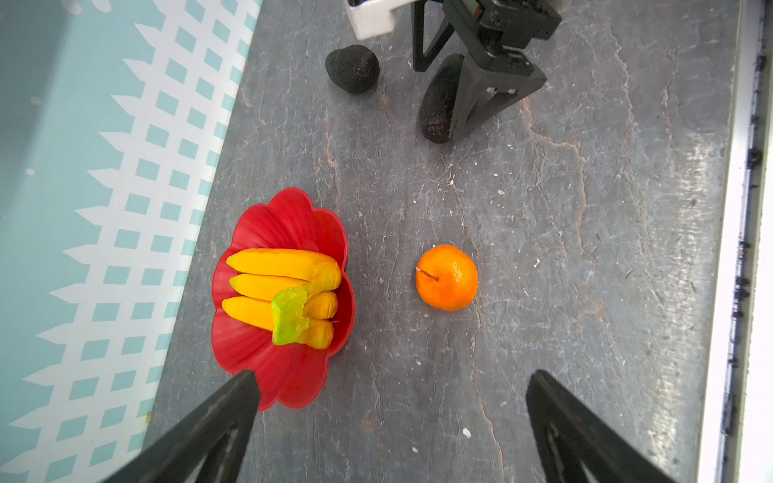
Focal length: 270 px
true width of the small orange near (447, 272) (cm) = 5.8
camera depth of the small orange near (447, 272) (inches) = 9.9
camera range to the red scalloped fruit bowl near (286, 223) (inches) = 15.3
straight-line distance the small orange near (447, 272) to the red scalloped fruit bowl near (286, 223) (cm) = 25.1
